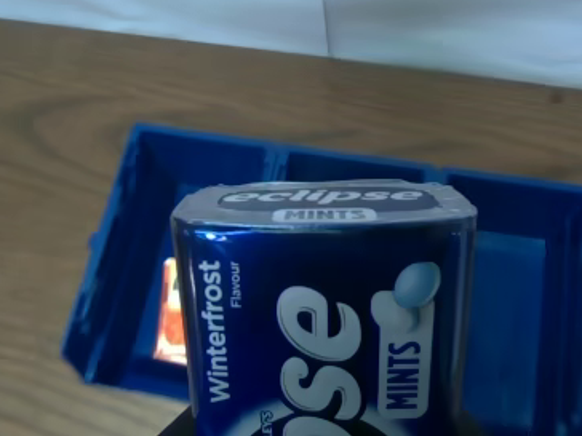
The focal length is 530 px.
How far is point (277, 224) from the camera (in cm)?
6.4
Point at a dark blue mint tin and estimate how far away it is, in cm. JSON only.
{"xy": [326, 334], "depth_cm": 6.7}
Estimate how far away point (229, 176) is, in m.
0.374
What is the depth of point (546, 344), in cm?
34.6
